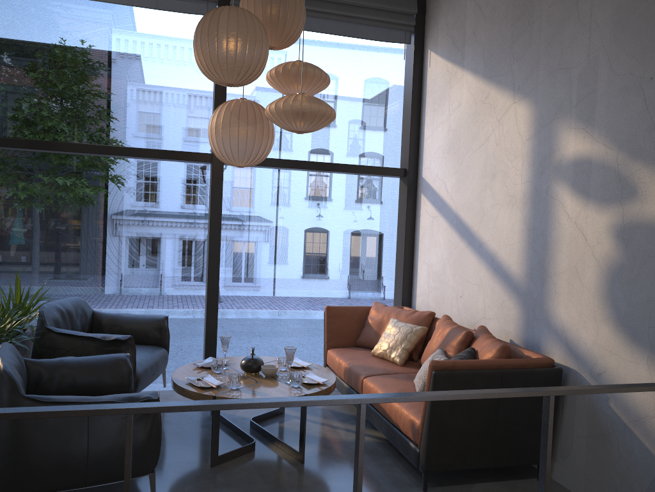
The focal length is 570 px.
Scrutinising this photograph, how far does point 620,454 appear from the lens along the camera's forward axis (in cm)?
290

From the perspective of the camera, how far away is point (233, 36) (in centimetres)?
333

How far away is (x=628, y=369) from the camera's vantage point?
287 cm

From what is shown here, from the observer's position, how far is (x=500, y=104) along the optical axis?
13.3ft

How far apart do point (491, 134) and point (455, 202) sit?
692mm

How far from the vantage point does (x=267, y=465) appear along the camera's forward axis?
3.40 m

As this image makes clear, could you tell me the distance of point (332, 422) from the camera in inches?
166

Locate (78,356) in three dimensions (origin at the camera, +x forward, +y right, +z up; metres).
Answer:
(3.78, -1.66, -0.73)

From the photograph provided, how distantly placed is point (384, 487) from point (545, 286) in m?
1.55

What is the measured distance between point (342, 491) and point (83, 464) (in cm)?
134

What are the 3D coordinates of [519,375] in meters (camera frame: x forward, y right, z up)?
(3.16, 1.07, -0.72)

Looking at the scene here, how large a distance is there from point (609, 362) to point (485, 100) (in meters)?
2.16

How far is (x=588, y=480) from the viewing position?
3.10 metres

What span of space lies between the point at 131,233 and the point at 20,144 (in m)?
1.09

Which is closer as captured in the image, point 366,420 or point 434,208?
point 366,420

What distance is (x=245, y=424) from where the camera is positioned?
409cm

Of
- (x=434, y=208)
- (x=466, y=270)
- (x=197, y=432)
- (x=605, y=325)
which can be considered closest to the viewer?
(x=605, y=325)

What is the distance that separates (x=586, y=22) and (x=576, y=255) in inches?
52.4

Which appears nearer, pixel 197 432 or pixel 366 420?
pixel 197 432

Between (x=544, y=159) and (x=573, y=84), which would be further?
(x=544, y=159)

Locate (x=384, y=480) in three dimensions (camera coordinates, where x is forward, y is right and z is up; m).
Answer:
(3.26, 0.33, -1.35)

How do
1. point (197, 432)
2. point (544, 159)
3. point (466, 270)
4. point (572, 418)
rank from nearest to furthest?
point (572, 418)
point (544, 159)
point (197, 432)
point (466, 270)

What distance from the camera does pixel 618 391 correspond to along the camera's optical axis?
7.36ft
